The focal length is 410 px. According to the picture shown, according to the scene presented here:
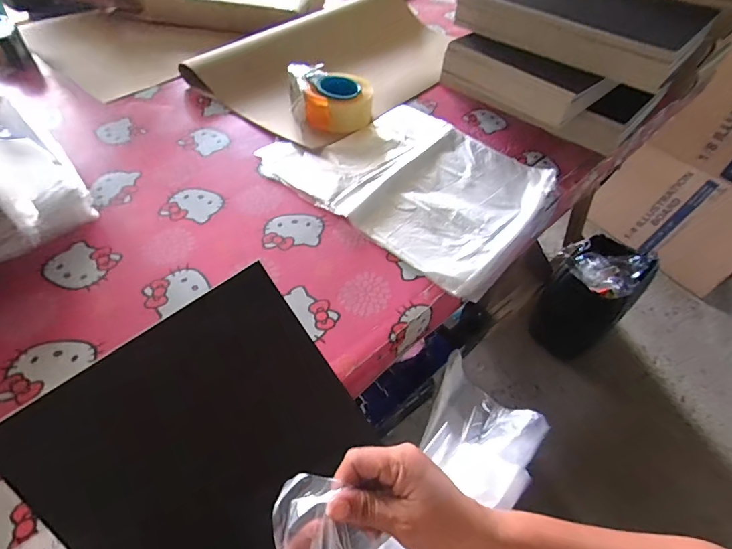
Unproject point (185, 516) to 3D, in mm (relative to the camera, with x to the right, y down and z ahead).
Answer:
(-165, 221, 370)

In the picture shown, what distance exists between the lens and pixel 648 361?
55.39 inches

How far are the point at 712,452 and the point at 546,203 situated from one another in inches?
46.54

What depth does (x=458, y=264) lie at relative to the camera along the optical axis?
55.1 centimetres

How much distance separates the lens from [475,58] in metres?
0.721

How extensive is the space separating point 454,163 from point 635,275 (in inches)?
36.14

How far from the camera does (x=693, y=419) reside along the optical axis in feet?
4.214

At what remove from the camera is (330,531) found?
26.2cm

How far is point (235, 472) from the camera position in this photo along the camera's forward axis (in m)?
0.399

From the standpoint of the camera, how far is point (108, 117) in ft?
2.398

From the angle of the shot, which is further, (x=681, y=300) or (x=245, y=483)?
(x=681, y=300)

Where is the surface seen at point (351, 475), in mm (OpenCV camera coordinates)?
(-10, 136, 274)

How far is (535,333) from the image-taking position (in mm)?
1367

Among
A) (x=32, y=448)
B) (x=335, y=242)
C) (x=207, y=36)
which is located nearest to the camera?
(x=32, y=448)

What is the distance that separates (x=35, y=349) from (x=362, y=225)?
41.1 centimetres

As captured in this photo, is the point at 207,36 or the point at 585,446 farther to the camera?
the point at 585,446

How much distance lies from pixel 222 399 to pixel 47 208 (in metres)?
0.321

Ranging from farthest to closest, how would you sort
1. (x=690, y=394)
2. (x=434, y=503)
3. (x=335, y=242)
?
(x=690, y=394) > (x=335, y=242) > (x=434, y=503)

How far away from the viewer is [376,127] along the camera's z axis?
0.747 m

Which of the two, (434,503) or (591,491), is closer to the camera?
(434,503)

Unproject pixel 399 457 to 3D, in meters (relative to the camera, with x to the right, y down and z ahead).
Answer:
(0.023, 0.125, 0.276)

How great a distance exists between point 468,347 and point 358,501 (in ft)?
3.126

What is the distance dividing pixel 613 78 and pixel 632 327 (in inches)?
42.36
